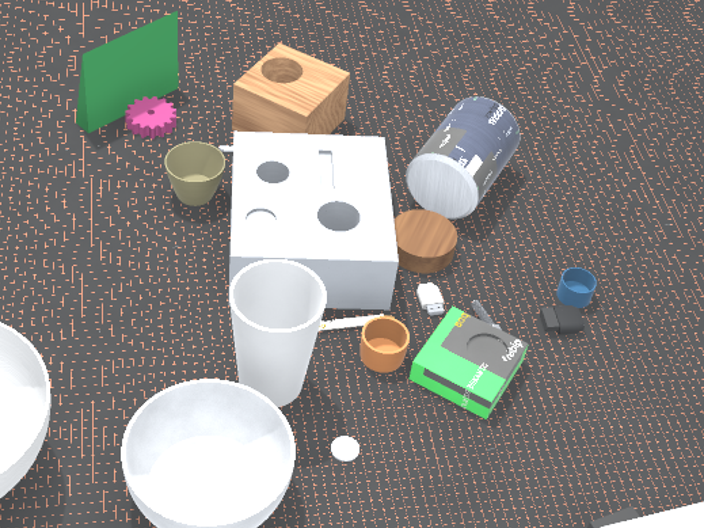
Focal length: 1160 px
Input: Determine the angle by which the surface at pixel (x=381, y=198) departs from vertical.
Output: 90°
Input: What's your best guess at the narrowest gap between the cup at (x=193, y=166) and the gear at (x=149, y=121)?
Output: 6 centimeters
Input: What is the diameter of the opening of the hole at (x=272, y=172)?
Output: 3 centimeters
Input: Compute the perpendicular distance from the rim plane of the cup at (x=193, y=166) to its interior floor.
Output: 3 centimeters
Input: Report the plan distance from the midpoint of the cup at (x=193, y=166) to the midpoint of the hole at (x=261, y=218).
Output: 11 centimeters
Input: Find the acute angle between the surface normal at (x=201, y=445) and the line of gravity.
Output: 0°
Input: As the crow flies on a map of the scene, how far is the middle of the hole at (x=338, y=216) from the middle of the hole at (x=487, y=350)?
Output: 17 centimeters
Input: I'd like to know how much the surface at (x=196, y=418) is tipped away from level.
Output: 67°
